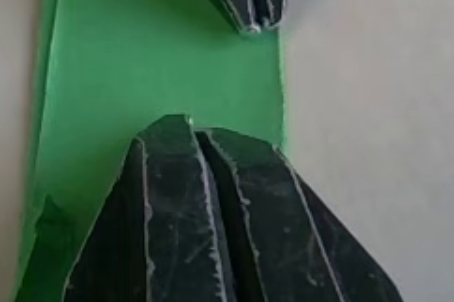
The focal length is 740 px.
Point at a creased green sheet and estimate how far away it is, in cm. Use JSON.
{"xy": [137, 47], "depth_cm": 11.6}
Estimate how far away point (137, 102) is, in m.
0.112
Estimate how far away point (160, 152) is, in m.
0.080
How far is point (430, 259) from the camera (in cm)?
10.0
